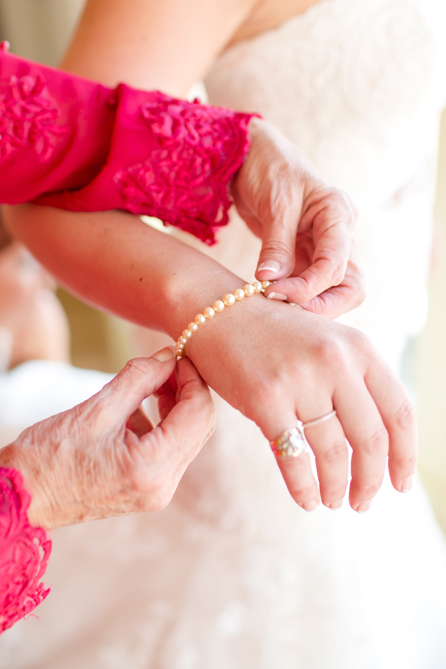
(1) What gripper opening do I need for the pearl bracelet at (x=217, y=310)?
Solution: 0.2 in.
